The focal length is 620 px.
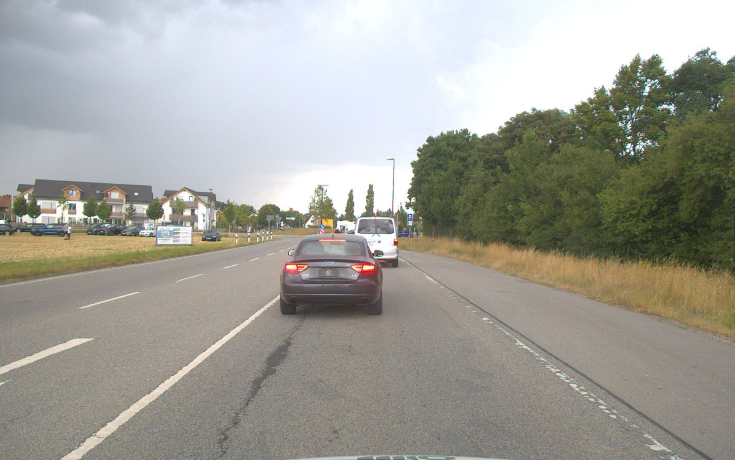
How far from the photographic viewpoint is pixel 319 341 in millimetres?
8571

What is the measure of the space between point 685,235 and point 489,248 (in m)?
12.8

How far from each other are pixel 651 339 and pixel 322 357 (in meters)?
5.20

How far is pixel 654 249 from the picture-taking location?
25.2 metres

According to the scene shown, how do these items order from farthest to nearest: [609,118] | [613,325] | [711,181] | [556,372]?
[609,118] → [711,181] → [613,325] → [556,372]

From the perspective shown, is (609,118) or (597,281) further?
(609,118)

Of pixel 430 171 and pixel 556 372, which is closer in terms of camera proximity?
pixel 556 372

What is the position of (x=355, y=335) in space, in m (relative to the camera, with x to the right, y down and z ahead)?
(-0.27, 1.51, 9.01)

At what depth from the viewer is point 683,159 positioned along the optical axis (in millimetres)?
20901

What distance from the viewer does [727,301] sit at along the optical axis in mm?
13421

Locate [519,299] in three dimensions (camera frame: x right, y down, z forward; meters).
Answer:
(3.35, 1.61, 14.21)

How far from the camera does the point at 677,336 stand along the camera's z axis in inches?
387

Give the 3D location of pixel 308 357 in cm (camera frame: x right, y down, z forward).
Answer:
(-78, 150, 741)

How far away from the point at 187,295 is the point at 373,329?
6321 mm

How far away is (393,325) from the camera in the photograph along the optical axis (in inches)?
390

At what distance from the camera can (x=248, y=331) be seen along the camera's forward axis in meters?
9.29

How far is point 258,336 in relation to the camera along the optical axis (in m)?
8.76

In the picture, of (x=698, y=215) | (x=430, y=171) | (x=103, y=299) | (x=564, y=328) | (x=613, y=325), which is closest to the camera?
(x=564, y=328)

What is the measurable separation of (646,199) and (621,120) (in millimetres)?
21643

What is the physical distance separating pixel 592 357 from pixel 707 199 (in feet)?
67.4

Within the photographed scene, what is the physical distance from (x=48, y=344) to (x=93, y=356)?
1247mm

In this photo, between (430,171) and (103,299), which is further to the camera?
(430,171)

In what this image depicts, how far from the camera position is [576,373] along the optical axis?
6.74m
